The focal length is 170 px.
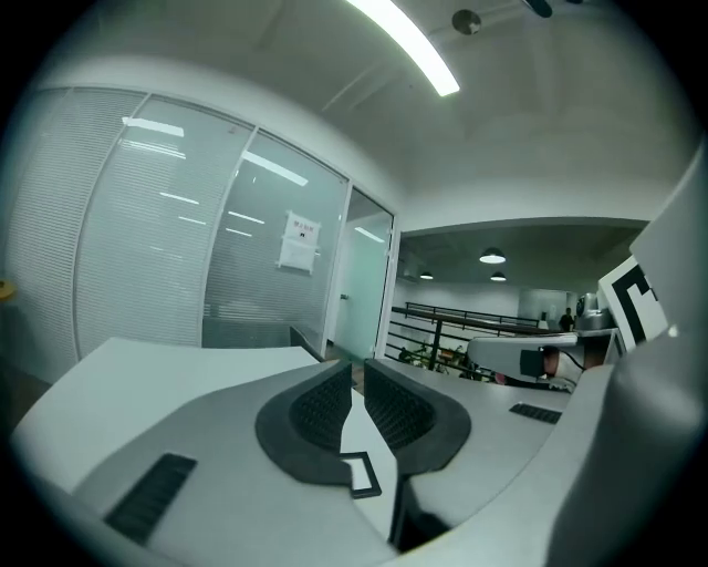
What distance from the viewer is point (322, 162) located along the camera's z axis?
1561mm

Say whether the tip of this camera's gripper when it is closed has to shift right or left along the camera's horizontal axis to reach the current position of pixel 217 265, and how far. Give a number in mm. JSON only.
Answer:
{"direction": "left", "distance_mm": 1048}

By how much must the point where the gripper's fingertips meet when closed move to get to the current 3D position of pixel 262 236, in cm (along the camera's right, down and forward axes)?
(-78.4, -41.6, 116.7)

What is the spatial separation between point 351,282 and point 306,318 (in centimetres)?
147.7

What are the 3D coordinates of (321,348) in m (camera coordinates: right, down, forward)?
(-0.373, 0.753, 1.739)

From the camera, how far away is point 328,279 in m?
1.761

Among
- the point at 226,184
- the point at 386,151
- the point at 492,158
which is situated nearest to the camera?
the point at 226,184

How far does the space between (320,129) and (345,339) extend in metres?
3.164

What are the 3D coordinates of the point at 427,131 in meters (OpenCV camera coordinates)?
(1.177, -2.428, 2.074)

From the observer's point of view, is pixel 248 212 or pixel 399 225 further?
pixel 399 225

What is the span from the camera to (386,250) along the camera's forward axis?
8.436ft

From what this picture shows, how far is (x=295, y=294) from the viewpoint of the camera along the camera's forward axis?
59.79 inches

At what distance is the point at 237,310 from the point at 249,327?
0.574ft

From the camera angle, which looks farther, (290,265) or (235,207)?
(290,265)

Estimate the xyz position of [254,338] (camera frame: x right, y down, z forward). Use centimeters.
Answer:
(-86.1, 50.4, 126.9)

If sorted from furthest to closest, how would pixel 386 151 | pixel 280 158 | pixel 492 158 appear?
pixel 386 151
pixel 492 158
pixel 280 158

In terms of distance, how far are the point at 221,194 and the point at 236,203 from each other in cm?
13.6

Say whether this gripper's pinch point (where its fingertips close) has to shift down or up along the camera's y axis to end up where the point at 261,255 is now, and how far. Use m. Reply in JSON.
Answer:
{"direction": "up", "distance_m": 0.257}

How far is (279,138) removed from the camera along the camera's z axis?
122.8cm

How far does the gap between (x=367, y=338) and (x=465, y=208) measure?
2405mm

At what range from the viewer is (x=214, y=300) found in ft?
3.427

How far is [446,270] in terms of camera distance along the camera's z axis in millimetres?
5694

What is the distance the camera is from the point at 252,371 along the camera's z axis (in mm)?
570

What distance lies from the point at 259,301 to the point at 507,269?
7350 millimetres

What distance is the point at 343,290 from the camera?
10.250ft

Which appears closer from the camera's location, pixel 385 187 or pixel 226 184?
pixel 226 184

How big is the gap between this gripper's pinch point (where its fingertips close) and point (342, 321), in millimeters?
3065
